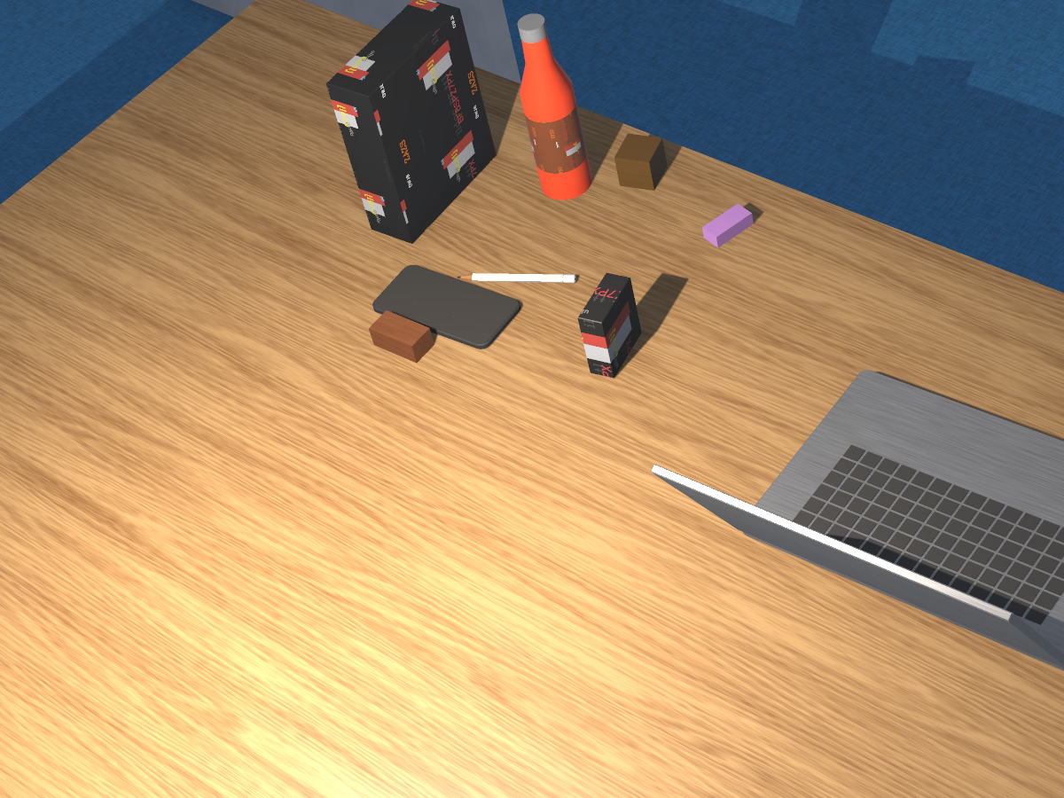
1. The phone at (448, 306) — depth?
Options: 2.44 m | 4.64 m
2.44 m
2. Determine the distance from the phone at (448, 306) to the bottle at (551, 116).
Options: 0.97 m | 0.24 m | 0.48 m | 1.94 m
0.24 m
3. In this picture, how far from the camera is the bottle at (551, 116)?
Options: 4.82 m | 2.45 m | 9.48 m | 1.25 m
2.45 m
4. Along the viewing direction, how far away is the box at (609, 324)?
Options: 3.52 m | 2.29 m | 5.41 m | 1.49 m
2.29 m
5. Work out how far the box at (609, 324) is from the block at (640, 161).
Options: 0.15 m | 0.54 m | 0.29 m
0.29 m
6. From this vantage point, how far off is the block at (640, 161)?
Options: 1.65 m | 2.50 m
2.50 m
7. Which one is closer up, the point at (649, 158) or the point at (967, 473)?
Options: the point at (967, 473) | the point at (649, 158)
the point at (967, 473)
